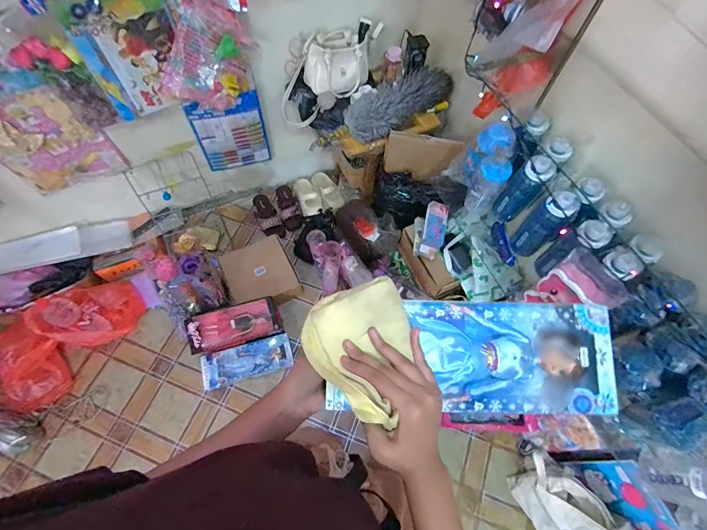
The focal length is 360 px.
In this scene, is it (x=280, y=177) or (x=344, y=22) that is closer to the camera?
(x=344, y=22)

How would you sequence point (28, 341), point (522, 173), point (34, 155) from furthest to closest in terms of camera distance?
point (28, 341) > point (34, 155) > point (522, 173)

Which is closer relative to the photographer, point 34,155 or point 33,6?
point 33,6

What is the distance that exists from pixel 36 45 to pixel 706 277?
5.398 ft

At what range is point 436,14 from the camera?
3.931 ft

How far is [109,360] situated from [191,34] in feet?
3.960

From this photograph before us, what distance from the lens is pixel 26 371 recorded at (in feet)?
4.063

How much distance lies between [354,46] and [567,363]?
1.168 meters

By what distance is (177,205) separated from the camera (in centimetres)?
150.2

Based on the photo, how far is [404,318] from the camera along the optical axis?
1.253 feet

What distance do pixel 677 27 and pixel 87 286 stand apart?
1.902 meters

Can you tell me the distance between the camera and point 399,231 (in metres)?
1.316

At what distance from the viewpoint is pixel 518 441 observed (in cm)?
126.7

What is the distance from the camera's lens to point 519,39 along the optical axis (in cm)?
80.7

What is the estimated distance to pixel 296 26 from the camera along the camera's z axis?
1.204 m

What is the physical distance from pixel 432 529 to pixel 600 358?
0.851 ft

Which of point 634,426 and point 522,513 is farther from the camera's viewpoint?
point 522,513

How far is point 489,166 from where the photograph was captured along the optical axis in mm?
869

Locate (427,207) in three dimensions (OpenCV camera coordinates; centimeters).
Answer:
(25.8, -19.8, 123.0)

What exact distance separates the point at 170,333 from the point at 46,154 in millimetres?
740

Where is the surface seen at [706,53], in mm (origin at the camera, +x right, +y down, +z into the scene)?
(634, -381, 640)

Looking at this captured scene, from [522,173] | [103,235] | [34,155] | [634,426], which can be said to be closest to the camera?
[634,426]

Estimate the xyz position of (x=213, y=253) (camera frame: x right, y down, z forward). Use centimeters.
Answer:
(-61.3, -5.2, 156.2)
